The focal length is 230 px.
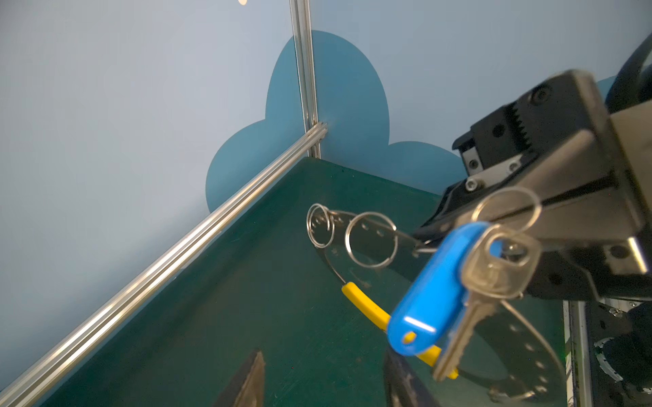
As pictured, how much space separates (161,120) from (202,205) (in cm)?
17.7

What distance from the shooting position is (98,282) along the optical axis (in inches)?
15.57

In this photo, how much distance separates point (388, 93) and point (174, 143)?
493mm

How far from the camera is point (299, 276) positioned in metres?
0.50

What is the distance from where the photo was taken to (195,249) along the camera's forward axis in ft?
1.57

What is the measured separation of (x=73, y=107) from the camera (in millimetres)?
296

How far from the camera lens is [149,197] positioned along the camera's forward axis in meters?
0.42

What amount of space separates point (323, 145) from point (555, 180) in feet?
2.41

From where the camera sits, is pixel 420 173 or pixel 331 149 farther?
pixel 331 149

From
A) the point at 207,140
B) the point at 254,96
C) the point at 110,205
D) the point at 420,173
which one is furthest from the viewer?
the point at 420,173

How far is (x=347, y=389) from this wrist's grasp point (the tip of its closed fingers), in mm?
338

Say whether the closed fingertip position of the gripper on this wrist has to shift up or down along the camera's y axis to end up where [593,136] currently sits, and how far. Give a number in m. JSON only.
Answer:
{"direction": "up", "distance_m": 0.084}

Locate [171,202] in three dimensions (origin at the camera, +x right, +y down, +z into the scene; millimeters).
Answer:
(-300, -45, 457)

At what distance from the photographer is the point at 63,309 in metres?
0.37

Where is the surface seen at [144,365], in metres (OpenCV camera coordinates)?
(-0.317, 0.231, 0.408)

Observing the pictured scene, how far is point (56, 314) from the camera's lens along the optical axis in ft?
1.18

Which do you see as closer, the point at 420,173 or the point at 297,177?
the point at 420,173

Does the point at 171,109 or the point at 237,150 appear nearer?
the point at 171,109

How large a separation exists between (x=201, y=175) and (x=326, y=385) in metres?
0.45

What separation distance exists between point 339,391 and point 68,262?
463mm

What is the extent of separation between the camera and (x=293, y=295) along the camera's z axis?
0.47 metres

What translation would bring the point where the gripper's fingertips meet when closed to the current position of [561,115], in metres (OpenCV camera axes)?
(0.107, -0.097, 0.007)

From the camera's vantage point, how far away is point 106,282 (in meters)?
0.41

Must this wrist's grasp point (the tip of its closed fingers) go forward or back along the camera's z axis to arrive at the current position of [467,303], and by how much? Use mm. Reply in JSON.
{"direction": "back", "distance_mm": 21}

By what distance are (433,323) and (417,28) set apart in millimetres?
583

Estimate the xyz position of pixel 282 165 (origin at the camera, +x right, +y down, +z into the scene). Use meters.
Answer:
(-0.108, -0.156, 0.627)

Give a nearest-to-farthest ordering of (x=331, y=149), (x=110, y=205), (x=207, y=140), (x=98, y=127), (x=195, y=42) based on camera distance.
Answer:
(x=98, y=127) → (x=110, y=205) → (x=195, y=42) → (x=207, y=140) → (x=331, y=149)
